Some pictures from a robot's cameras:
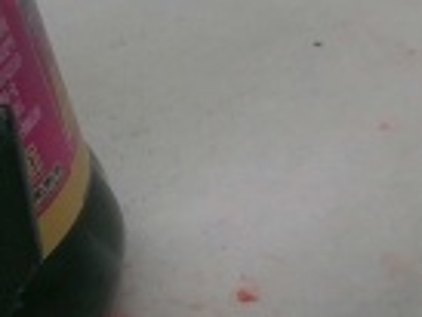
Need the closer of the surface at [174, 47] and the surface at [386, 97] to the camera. surface at [386, 97]
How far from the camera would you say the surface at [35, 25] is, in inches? 4.2
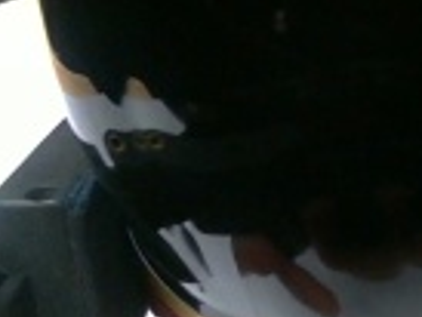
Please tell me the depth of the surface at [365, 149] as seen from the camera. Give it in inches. 2.2
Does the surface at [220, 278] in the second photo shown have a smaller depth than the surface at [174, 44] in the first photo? yep
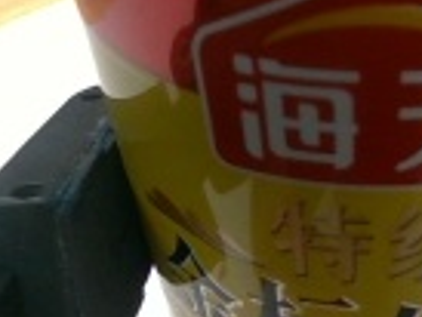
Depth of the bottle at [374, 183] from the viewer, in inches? 2.0
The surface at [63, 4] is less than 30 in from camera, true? yep
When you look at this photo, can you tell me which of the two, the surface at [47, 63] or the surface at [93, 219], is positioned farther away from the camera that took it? surface at [47, 63]
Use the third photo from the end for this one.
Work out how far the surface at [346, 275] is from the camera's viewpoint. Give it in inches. 5.8
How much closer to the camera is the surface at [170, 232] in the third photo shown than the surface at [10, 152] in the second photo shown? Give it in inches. 8.7
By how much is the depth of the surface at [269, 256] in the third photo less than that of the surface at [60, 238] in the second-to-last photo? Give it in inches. 0.8
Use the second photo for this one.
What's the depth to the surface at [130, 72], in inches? 2.5
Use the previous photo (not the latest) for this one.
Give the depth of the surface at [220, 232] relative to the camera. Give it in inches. 2.6
